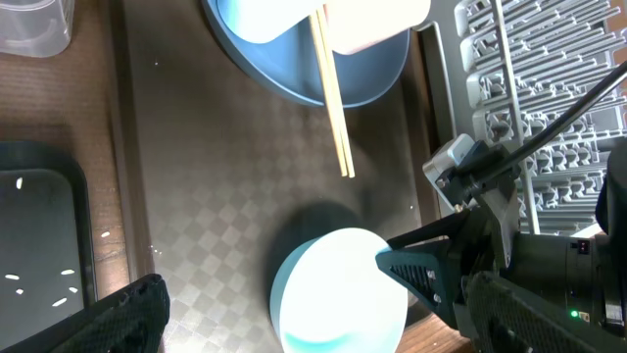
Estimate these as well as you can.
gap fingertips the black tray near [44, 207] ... 0.188m
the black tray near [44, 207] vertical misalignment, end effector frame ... down: 0.027m
